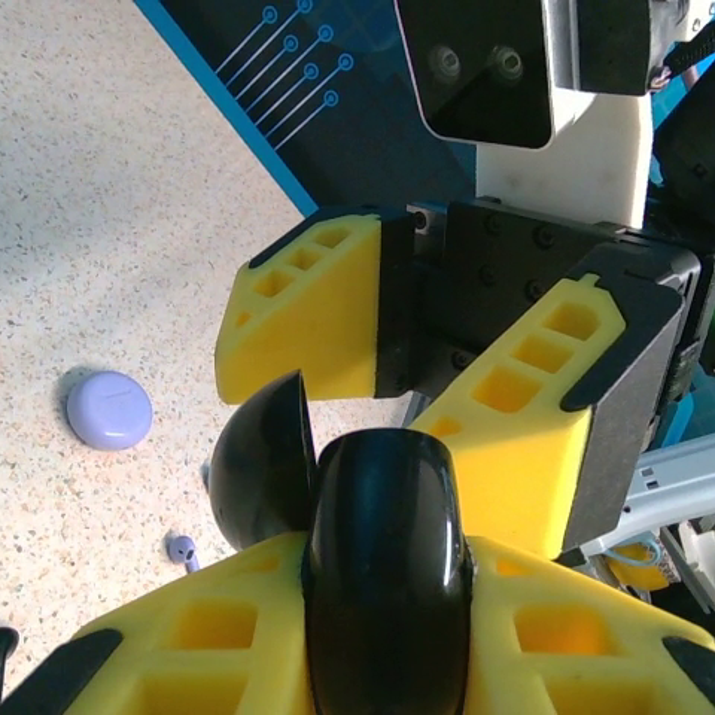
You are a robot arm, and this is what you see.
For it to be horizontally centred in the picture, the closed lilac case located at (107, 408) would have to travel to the right.
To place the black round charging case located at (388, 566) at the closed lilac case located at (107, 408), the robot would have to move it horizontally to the left in the image.
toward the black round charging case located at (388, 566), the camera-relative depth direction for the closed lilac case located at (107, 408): closer
